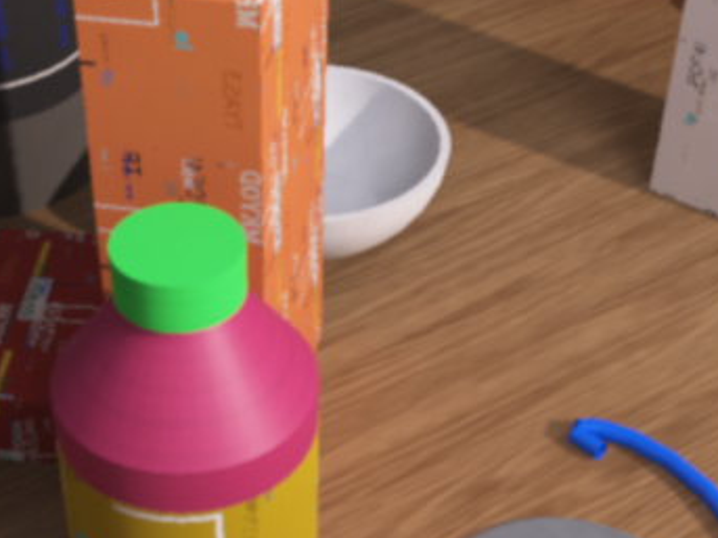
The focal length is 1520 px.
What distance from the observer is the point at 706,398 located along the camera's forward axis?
48.6 cm

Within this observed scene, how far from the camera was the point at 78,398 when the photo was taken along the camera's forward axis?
33.8 centimetres

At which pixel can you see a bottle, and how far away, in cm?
(189, 469), 32.9 cm

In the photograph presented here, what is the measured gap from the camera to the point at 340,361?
1.621ft

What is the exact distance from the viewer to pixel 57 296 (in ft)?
1.557
